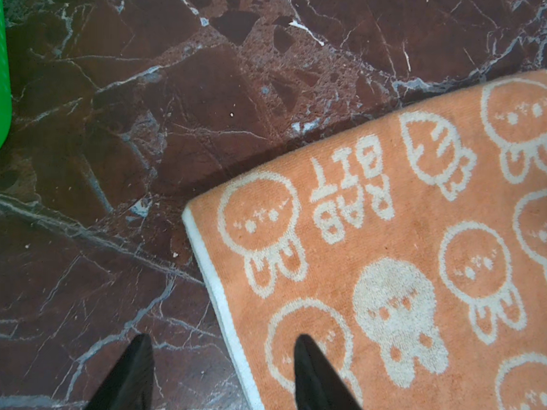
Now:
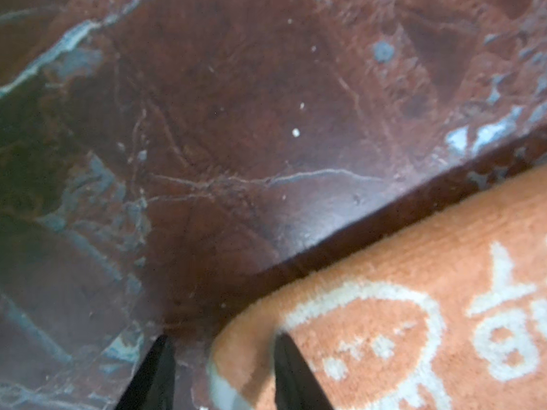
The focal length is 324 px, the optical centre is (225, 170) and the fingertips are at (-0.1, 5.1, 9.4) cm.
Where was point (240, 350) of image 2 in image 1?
[203, 206]
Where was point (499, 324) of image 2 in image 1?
[324, 209]
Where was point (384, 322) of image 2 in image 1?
[274, 199]
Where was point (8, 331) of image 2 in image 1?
[86, 189]
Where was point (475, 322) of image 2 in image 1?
[314, 206]
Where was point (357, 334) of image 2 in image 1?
[262, 205]
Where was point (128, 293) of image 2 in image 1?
[150, 176]
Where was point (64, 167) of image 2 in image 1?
[136, 114]
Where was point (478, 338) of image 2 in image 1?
[316, 216]
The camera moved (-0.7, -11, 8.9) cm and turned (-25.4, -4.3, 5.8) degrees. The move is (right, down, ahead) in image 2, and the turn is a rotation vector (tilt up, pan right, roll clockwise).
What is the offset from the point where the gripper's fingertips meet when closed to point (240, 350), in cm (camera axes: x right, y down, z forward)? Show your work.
Same point in image 1: (203, 206)
Lens distortion: small
Without the rotation = (203, 206) rotated by (25.4, 4.3, -5.8) degrees = (224, 59)
Parallax in y = 59 - 350 = -291 px
Pixels from centre = 59 - 170 = -111 px
Depth = (focal length * move down - pixels from centre * move ahead) / parallax = (324 * (-11) - (-111) * 8.9) / (-291) = (-3564 - (-987.9)) / (-291) = -2576.1 / (-291) = 8.9 cm
Right of the camera ~ 0.4 cm
Down from the camera ~ 4.6 cm
From the fingertips = (right, down, depth) - fingertips = (0.4, 4.6, 8.9) - (-0.1, 5.1, 9.4) = (0.5, -0.5, -0.5) cm
If I closed now, would that point be between the fingertips? yes
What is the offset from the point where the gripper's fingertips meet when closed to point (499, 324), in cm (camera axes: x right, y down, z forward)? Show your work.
Same point in image 1: (324, 209)
Lens distortion: small
Without the rotation = (324, 209) rotated by (25.4, 4.3, -5.8) degrees = (354, 48)
Parallax in y = 48 - 324 = -276 px
Pixels from centre = 48 - 170 = -122 px
Depth = (focal length * move down - pixels from centre * move ahead) / parallax = (324 * (-11) - (-122) * 8.9) / (-276) = (-3564 - (-1085.8)) / (-276) = -2478.2 / (-276) = 9.0 cm
Right of the camera ~ 7.6 cm
Down from the camera ~ 4.0 cm
From the fingertips = (right, down, depth) - fingertips = (7.6, 4.0, 9.0) - (-0.1, 5.1, 9.4) = (7.7, -1.1, -0.4) cm
If I closed now, would that point be between the fingertips? no
